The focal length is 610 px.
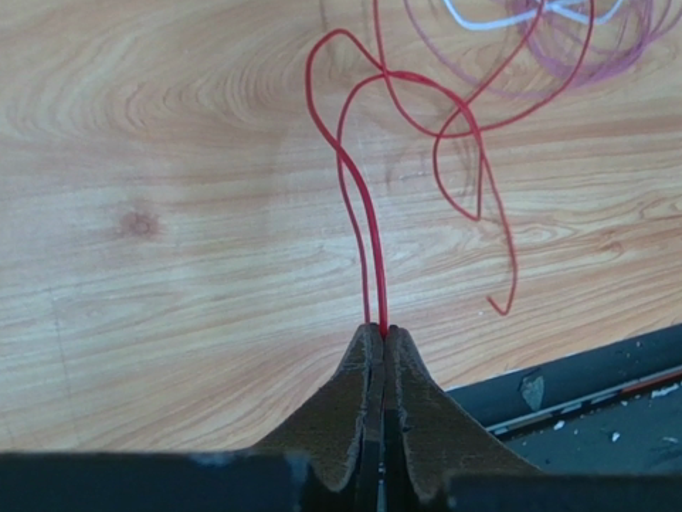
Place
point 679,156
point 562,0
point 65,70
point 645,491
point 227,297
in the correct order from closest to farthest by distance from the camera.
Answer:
1. point 645,491
2. point 65,70
3. point 227,297
4. point 562,0
5. point 679,156

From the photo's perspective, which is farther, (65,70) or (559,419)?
(559,419)

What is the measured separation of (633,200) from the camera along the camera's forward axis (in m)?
0.347

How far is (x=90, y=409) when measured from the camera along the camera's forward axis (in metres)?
0.281

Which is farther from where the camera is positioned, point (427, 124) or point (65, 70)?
point (427, 124)

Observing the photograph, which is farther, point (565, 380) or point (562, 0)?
point (565, 380)

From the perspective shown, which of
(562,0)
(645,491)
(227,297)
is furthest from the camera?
(562,0)

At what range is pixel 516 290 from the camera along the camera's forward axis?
13.11 inches

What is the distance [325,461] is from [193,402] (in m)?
0.236

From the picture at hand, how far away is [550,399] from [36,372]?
0.895 ft

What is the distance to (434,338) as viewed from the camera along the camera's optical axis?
1.060 ft

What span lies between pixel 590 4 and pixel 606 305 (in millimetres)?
170

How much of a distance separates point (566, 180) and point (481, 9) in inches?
4.05

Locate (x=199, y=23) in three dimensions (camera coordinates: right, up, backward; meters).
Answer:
(-0.061, 0.102, -0.274)

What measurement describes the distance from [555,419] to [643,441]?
6.8cm

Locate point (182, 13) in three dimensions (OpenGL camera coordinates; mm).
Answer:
(-68, 105, -271)

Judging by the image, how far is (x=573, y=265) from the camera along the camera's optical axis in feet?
1.121

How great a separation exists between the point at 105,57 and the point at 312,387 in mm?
177

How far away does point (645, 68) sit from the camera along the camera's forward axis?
33.9 cm

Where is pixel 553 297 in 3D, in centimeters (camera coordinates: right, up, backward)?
(12.2, -2.3, -34.0)

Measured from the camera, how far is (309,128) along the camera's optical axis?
292 millimetres

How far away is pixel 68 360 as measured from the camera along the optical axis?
27.6cm

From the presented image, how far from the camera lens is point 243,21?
0.913 ft
